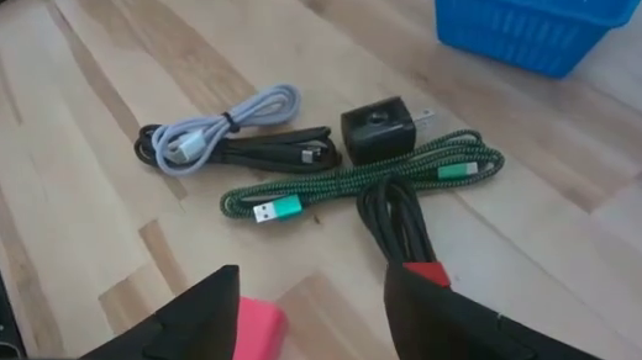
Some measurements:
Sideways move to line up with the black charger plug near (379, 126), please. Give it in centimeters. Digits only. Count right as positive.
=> 5.3
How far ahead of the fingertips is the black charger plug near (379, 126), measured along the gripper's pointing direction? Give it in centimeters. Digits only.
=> 15.2
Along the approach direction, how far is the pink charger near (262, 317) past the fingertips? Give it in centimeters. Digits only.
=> 7.5
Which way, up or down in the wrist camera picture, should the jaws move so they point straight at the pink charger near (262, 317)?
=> down
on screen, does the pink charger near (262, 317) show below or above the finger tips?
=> below
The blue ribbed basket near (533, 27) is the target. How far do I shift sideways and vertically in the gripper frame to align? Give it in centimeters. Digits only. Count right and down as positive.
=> [14.6, -7.5]
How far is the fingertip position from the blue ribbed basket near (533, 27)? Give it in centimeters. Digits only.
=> 23.6
